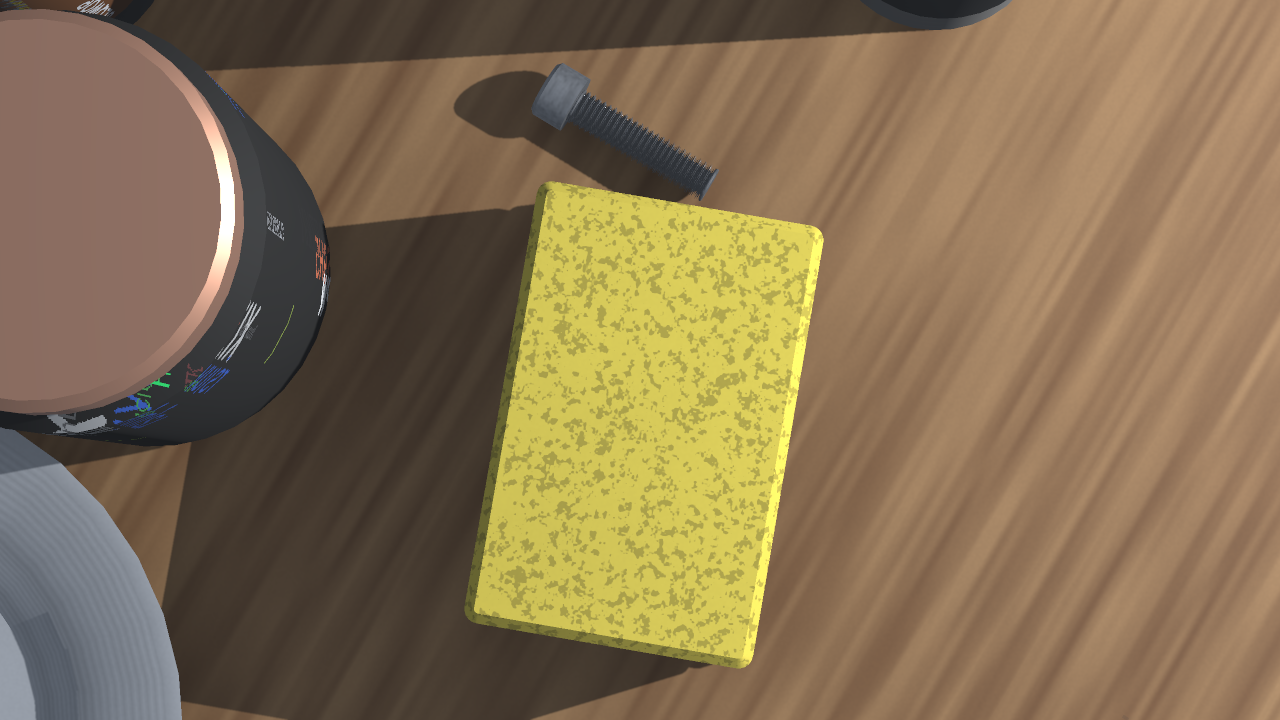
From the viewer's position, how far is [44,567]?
1.947 ft

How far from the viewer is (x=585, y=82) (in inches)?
23.60

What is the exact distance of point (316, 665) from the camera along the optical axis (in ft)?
1.980

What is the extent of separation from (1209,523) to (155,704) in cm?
22.1

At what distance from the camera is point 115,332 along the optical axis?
0.477 meters

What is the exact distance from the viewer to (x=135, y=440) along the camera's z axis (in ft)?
1.824

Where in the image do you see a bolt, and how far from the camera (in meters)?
[614,129], 0.601 meters

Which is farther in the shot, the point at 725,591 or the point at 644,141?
the point at 644,141

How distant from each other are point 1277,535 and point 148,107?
0.856 ft

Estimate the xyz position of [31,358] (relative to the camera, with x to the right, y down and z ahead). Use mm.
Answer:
(-100, 0, 477)

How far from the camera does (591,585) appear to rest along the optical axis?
0.564 metres

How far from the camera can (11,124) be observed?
1.570 feet

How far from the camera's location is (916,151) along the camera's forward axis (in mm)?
609

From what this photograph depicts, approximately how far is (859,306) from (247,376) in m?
0.136

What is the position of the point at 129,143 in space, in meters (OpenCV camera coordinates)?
(-0.084, -0.036, 0.478)

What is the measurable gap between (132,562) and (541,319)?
10.0cm

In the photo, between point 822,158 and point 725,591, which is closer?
point 725,591

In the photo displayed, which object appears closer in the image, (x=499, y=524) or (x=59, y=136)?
(x=59, y=136)
